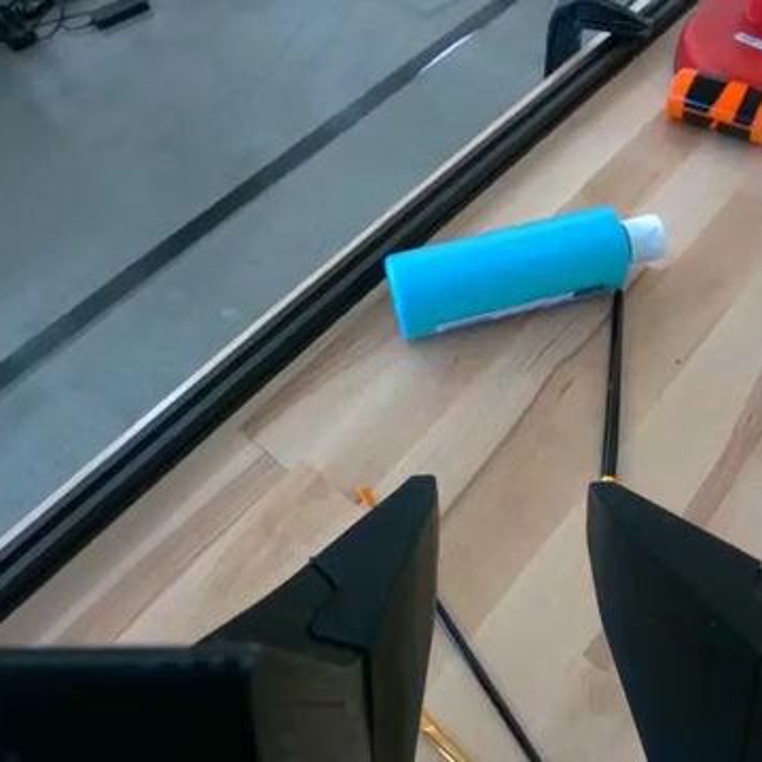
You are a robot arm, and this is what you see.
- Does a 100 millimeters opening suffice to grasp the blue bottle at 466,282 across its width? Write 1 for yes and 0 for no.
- 1
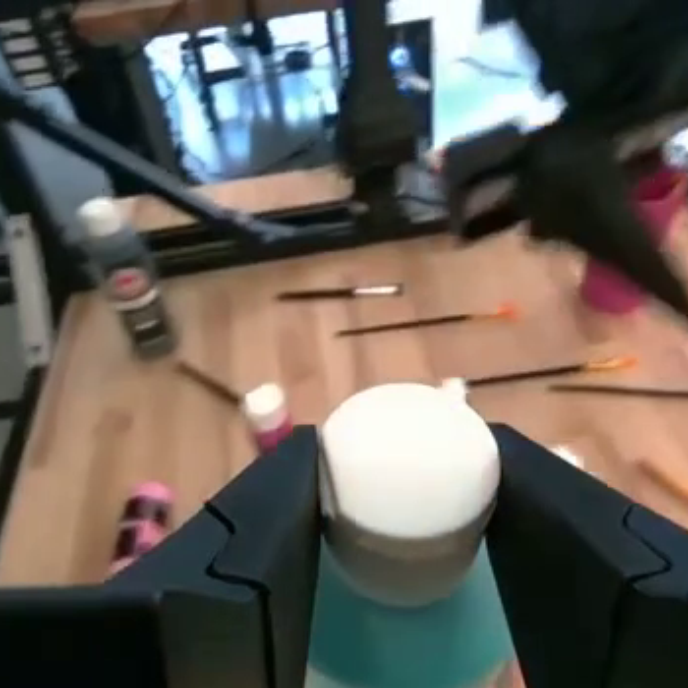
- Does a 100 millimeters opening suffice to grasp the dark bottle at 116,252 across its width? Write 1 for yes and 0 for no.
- 1
